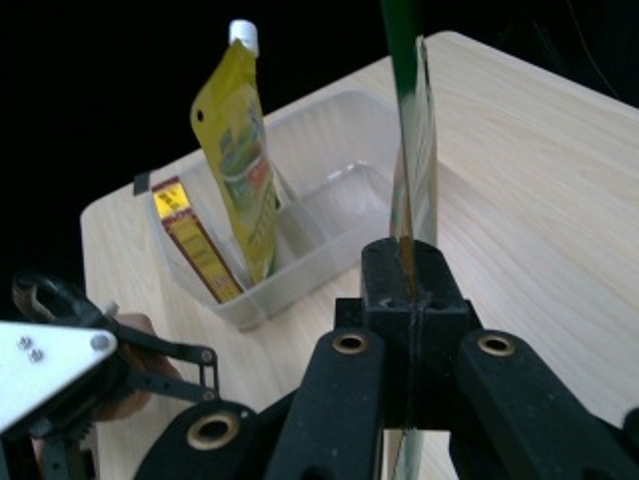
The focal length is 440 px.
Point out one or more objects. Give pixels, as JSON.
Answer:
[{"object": "packet", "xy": [410, 151]}]

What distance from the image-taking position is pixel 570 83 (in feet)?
1.625

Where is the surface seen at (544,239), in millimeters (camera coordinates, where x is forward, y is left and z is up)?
(362, -195, 1)

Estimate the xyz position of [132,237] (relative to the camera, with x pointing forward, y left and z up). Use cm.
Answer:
(53.4, 22.0, 0.4)

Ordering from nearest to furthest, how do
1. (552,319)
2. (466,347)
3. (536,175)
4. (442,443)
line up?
(466,347), (442,443), (552,319), (536,175)

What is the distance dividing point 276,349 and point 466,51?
1.650 feet

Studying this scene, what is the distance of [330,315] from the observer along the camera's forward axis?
37.4 cm

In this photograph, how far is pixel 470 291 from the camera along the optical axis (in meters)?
0.350

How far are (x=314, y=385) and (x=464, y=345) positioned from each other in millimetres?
26

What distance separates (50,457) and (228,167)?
18.4 centimetres

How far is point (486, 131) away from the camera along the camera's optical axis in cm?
48.0

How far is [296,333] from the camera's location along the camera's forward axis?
375 millimetres

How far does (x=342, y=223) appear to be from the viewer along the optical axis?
0.448 m

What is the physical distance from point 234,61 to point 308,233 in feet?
0.639

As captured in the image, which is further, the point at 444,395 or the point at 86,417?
the point at 86,417

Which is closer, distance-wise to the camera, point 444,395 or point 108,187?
point 444,395

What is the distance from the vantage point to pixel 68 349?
0.194m

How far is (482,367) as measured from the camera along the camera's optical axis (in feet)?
0.207
